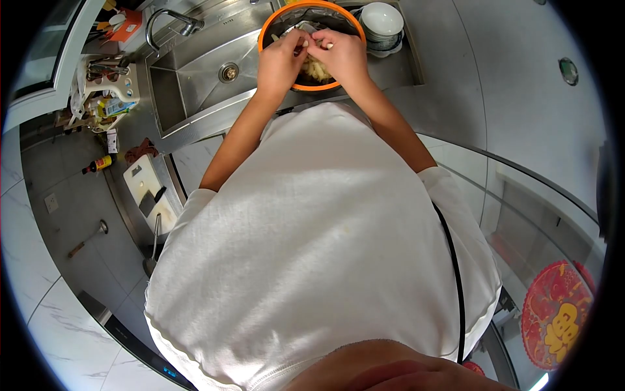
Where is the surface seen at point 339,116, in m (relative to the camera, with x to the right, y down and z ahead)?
(0.061, -0.132, 0.335)

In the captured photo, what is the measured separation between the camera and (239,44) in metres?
0.761

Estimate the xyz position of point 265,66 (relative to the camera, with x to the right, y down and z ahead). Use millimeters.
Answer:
(-69, -218, 297)

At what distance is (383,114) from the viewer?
32.2 cm

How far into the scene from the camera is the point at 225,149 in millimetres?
349

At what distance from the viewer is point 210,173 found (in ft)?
1.166

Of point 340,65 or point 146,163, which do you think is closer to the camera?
point 340,65

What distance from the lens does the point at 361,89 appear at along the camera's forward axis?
0.312 meters

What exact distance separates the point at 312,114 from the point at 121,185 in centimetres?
117.0

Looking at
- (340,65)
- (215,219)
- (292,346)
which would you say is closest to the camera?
(292,346)

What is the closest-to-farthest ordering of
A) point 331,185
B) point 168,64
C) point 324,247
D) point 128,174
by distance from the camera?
1. point 324,247
2. point 331,185
3. point 168,64
4. point 128,174

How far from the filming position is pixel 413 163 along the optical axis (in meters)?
0.336

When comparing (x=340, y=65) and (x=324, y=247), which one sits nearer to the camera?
(x=324, y=247)

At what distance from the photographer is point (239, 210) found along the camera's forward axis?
215 mm

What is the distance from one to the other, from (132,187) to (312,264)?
1138mm

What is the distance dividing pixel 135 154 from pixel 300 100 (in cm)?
85.0

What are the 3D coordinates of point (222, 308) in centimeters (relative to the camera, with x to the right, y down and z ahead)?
(-7.9, 11.1, 15.6)

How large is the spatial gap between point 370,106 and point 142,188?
109.6cm

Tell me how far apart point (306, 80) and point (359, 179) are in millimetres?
352

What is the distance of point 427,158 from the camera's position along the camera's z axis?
34.3 cm

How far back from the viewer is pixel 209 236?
19.9 centimetres

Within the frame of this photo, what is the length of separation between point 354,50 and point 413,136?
0.195 meters

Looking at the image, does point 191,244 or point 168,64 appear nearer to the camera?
point 191,244
